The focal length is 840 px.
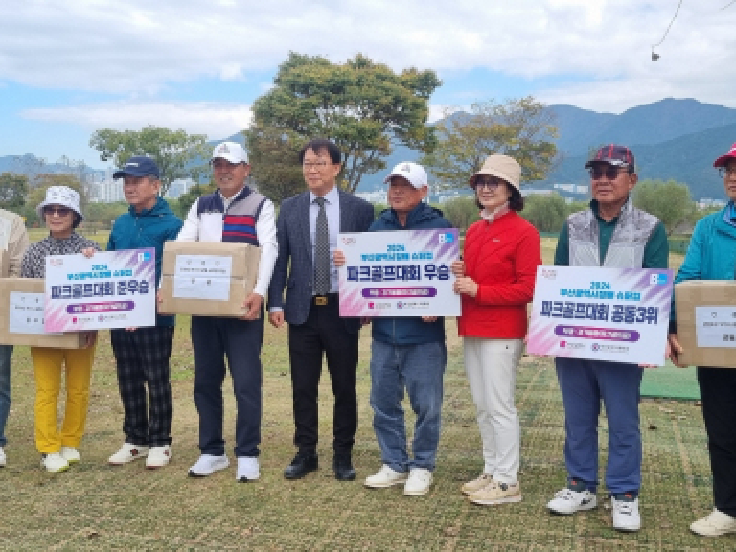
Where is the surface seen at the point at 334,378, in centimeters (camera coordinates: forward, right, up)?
(501, -20, -61)

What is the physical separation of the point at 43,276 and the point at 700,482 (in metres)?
4.18

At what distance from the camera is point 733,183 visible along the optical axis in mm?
3924

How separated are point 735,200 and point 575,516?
5.78ft

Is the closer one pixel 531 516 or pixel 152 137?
pixel 531 516

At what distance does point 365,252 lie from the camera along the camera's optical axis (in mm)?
4656

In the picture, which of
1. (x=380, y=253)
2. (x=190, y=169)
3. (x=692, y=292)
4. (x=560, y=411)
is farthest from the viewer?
(x=190, y=169)

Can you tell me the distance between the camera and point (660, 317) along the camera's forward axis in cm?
401

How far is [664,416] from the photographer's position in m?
7.11

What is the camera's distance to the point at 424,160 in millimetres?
57058

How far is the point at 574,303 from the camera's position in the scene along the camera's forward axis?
13.7ft

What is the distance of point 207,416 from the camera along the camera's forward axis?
16.9 ft

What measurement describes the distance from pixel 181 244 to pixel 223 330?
1.99 feet

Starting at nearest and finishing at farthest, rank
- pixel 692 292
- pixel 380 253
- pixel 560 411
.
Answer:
pixel 692 292, pixel 380 253, pixel 560 411

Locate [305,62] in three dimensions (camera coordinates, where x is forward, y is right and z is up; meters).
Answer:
(54.54, -4.07, 13.92)

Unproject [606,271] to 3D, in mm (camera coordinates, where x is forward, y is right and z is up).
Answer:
(4130, 1170, 24)

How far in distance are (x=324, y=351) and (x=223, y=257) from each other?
2.85 feet

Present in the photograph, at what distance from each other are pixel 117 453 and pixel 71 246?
1357 millimetres

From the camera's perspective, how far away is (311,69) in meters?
51.6

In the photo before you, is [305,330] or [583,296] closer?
[583,296]

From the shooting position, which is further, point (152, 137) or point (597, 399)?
point (152, 137)

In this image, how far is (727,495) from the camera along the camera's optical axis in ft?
13.5

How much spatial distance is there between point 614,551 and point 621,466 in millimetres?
451
